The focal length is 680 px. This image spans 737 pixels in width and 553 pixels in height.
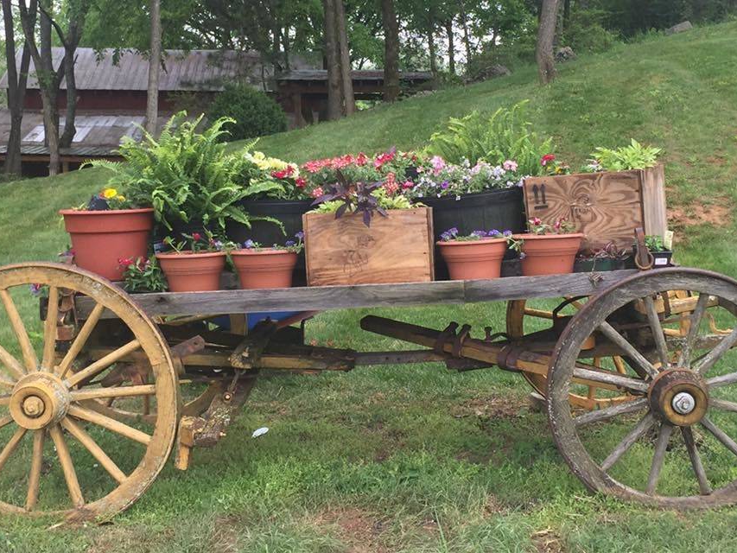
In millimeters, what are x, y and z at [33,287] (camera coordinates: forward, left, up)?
(3389, 1695, -55)

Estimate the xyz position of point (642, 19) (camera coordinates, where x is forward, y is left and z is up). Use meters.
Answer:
(32.66, -13.08, 12.29)

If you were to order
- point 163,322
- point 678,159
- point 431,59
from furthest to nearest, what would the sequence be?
point 431,59, point 678,159, point 163,322

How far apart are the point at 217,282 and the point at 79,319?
69 centimetres

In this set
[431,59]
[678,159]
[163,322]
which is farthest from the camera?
[431,59]

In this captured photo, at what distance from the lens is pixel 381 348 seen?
6.58 meters

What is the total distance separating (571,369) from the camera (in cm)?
315

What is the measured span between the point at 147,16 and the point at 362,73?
9.62 metres

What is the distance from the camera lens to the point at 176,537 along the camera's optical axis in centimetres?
310

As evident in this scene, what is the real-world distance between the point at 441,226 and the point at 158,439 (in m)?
1.72

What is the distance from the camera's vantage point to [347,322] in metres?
7.38

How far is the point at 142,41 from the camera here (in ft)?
69.4

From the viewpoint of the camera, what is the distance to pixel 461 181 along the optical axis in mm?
3484

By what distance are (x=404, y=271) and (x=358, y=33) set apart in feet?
83.1

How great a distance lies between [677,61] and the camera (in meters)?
16.5

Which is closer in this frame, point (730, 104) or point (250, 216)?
point (250, 216)

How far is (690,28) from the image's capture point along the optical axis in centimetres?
2493

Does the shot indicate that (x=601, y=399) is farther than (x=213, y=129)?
Yes

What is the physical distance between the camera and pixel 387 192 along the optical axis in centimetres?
334

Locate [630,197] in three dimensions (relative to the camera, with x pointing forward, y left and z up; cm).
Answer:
(332, -127, 38)

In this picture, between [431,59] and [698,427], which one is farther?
[431,59]

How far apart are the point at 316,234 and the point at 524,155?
4.11ft

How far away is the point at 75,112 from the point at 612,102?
22.4 m
